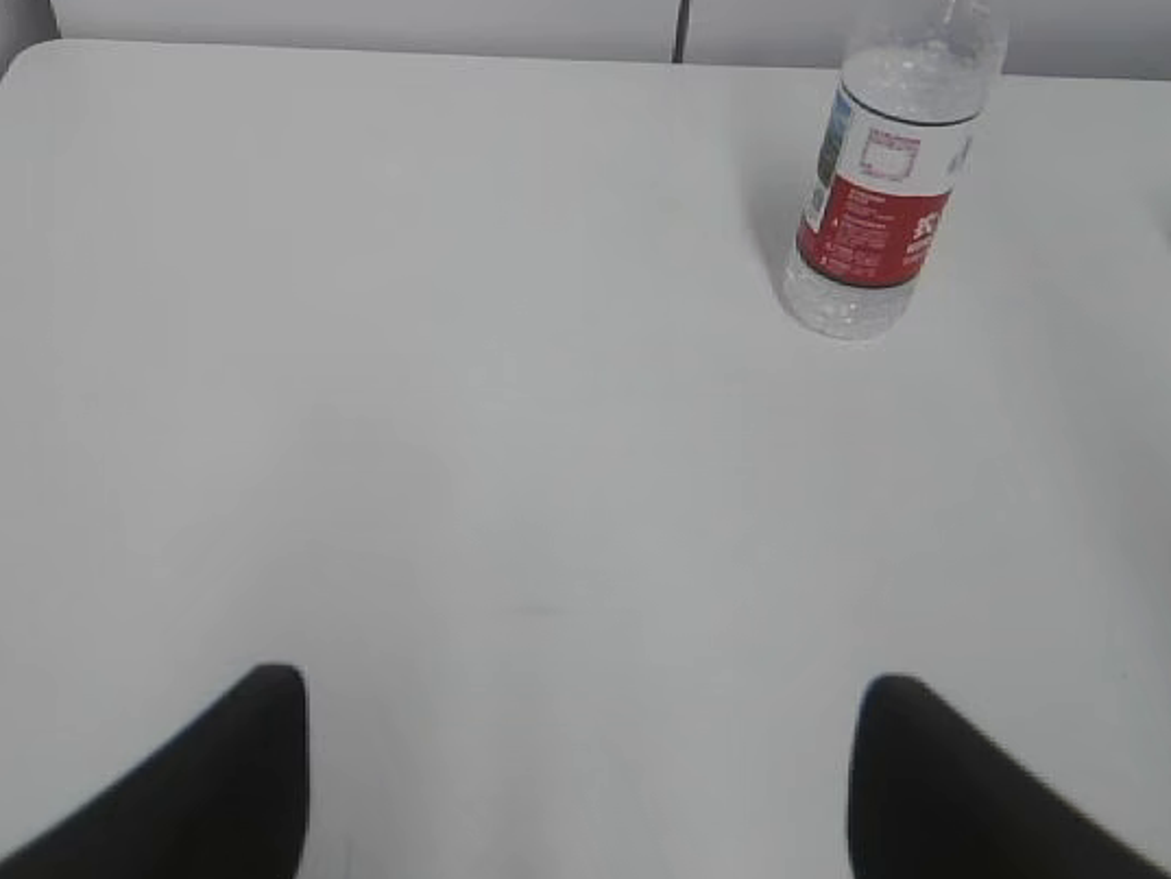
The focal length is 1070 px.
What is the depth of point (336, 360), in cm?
49.2
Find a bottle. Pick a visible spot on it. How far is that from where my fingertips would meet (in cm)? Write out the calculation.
Where the fingertips would meet: pixel (591, 720), depth ≈ 12.0 cm
Bottle: pixel (923, 64), depth ≈ 42.0 cm
Forward = object depth − fingertip depth = 42.0 − 12.0 = 30.0 cm
Right of the fingertips ≈ 13.5 cm
Down from the fingertips ≈ -17.7 cm
Distance = √(forward² + right² + down²) = √(30.0² + 13.5² + (-17.7)²) = 37.4 cm
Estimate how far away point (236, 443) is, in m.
0.455
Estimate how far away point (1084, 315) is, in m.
0.547
